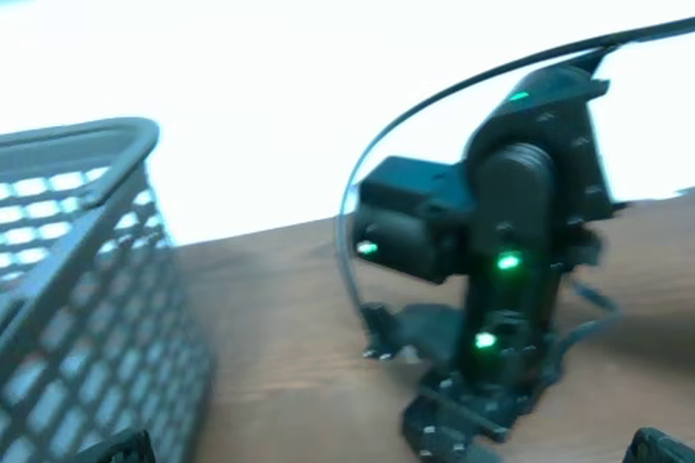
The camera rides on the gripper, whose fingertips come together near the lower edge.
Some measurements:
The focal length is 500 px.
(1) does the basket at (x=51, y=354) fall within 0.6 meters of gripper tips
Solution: Yes.
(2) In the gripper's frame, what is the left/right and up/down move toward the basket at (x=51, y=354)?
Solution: Left 0.180 meters / down 0.083 meters.
